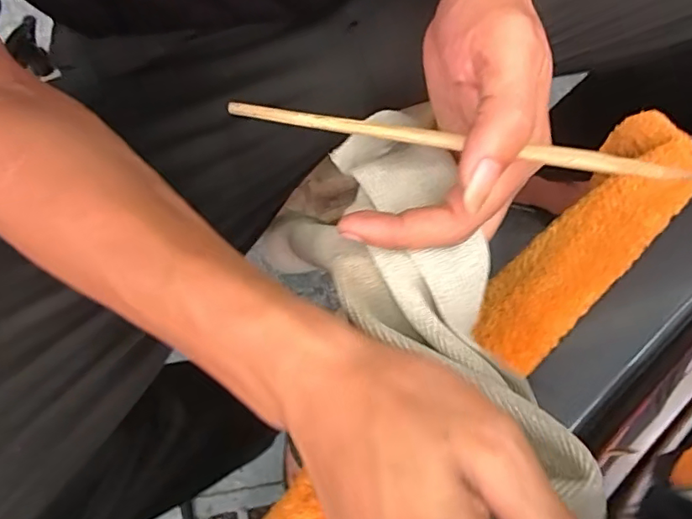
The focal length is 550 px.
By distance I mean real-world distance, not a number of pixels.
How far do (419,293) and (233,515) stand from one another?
24.56 inches

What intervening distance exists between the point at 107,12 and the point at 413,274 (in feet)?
0.819

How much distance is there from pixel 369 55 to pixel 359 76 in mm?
17

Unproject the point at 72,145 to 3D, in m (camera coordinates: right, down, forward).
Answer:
(-0.134, -0.056, 0.275)

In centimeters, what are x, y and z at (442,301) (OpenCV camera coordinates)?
(4.2, 1.8, 23.7)

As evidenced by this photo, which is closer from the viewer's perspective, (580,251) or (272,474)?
(580,251)

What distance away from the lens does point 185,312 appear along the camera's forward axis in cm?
23.7

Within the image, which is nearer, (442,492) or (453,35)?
(442,492)

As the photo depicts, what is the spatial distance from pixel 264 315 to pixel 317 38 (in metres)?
0.267

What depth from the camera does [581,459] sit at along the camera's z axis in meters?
0.217

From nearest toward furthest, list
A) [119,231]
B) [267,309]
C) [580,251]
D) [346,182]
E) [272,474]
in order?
[267,309] < [119,231] < [580,251] < [346,182] < [272,474]

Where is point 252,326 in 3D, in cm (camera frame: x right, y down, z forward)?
(-3.8, 2.7, 22.5)

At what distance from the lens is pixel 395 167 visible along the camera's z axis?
0.278m

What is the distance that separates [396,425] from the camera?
0.188m

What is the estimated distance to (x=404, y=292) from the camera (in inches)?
9.33

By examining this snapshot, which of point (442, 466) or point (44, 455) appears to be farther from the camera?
point (44, 455)

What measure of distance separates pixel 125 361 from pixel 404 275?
195mm

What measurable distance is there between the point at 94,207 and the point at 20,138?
5.3 cm

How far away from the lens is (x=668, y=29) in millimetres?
437

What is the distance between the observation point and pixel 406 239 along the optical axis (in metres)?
0.230

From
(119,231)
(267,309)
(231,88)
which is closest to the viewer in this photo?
(267,309)

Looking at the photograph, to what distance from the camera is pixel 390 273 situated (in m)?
0.240

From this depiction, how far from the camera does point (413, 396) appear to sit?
0.195 m
